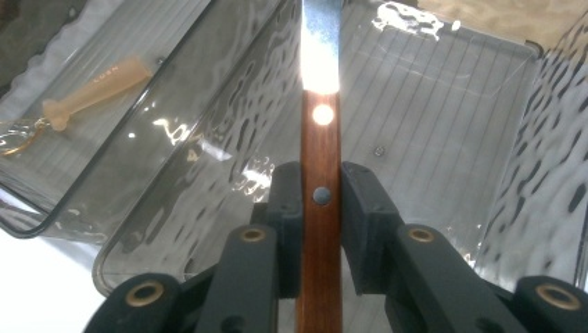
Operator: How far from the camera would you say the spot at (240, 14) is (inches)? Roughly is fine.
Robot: 7 in
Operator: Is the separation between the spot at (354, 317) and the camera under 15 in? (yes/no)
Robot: yes
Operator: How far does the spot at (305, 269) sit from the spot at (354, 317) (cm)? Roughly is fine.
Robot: 10 cm
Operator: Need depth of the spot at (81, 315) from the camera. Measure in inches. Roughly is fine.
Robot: 7 in
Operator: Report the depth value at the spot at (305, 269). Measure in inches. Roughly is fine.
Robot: 3 in
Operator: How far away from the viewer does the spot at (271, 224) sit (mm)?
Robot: 72 mm
